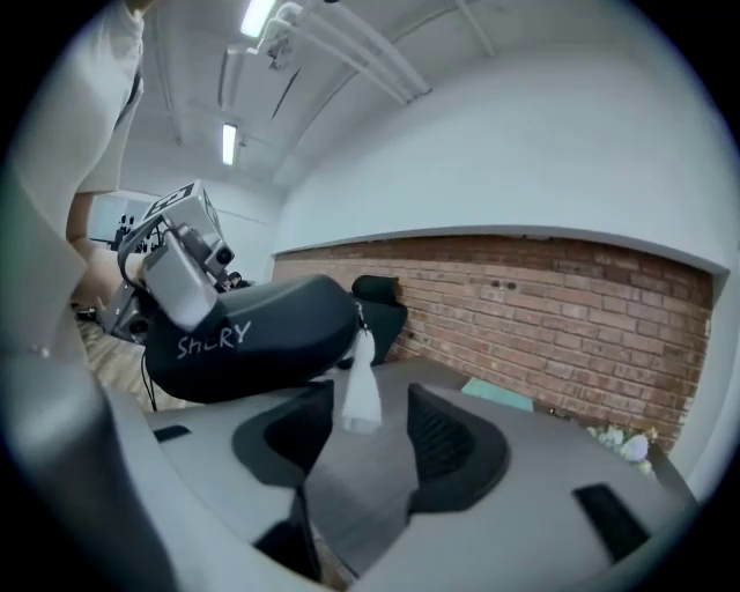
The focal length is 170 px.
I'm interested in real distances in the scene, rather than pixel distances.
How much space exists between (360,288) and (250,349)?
1.066 meters

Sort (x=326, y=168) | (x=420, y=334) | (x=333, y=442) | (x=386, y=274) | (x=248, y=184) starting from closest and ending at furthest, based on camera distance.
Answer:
(x=333, y=442) → (x=420, y=334) → (x=386, y=274) → (x=326, y=168) → (x=248, y=184)

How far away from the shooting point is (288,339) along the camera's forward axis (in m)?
0.078

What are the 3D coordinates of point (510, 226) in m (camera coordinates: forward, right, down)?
(0.568, 0.561, -0.287)

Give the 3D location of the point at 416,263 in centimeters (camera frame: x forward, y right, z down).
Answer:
(102.1, 27.0, -20.3)

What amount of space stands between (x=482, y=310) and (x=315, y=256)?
1.907 m

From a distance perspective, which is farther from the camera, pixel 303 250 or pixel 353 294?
pixel 303 250

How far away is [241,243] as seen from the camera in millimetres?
3239

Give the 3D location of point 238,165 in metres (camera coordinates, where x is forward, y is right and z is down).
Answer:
(2.766, -2.976, -2.923)

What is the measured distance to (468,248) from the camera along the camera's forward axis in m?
0.805

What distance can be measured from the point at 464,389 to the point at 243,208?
15.582ft

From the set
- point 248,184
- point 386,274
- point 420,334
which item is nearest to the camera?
point 420,334

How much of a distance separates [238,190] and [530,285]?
4990 mm

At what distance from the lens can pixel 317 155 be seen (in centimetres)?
248.1

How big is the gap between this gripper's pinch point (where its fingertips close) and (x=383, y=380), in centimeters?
51.5

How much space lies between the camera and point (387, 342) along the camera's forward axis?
923 mm

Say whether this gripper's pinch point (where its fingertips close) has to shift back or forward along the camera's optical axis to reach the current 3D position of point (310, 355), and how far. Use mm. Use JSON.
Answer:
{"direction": "back", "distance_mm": 25}

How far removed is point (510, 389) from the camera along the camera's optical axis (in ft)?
1.888

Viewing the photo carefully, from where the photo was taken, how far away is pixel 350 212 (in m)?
1.386

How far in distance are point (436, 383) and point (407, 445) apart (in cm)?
34.7

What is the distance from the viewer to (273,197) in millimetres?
3541

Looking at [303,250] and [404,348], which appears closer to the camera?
[404,348]

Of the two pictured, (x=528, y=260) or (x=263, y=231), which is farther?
(x=263, y=231)

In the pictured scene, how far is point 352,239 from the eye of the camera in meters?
1.357

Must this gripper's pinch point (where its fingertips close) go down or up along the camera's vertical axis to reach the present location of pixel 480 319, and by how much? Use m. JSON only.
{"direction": "down", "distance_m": 0.054}

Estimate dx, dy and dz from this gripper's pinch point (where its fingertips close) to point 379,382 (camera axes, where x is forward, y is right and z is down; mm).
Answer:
(442, 33, 234)

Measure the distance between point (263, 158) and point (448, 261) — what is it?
13.518 feet
